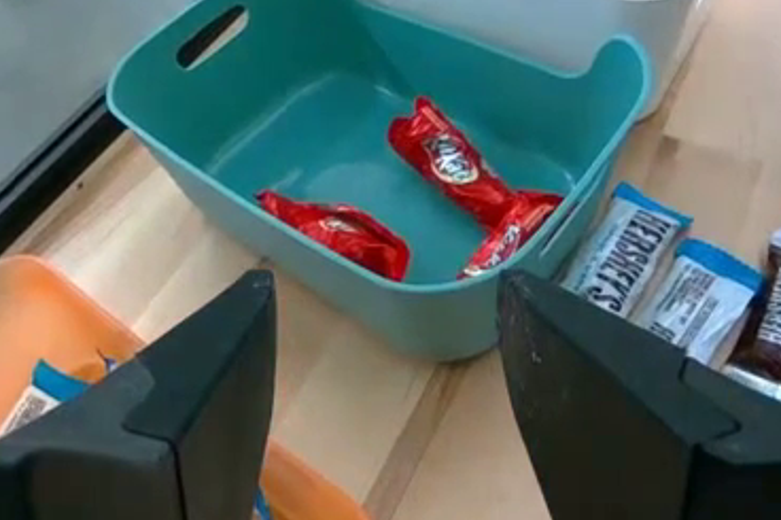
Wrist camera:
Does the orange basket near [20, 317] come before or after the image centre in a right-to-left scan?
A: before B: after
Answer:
B
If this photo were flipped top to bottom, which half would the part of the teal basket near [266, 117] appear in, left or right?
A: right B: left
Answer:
B
